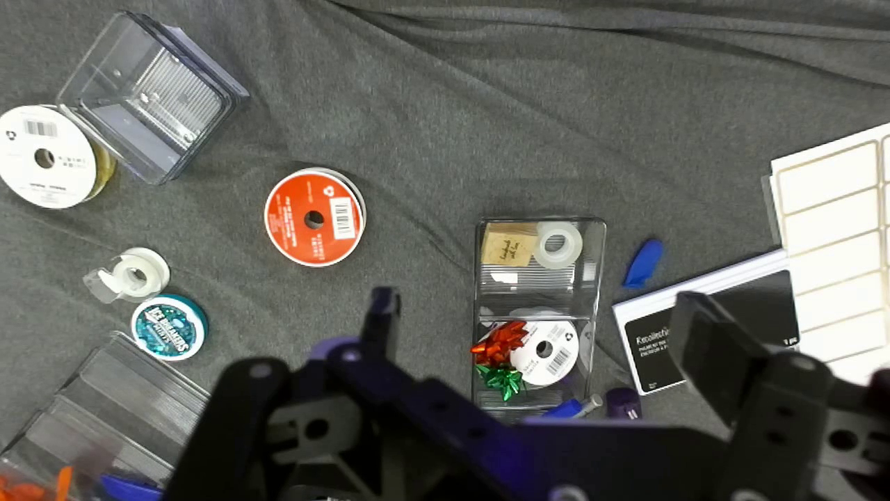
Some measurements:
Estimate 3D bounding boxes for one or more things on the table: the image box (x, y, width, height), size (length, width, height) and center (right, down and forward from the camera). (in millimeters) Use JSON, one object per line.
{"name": "clear plastic container", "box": [56, 11, 193, 173], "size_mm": [114, 112, 76], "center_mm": [-261, -138, 472]}

